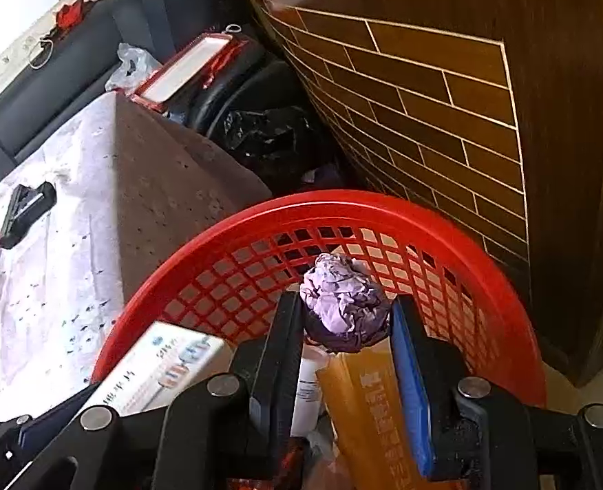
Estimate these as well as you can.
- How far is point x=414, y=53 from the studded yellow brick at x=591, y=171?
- not found
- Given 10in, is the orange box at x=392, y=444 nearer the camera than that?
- yes
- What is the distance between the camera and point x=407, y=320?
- 4in
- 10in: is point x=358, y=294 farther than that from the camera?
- no
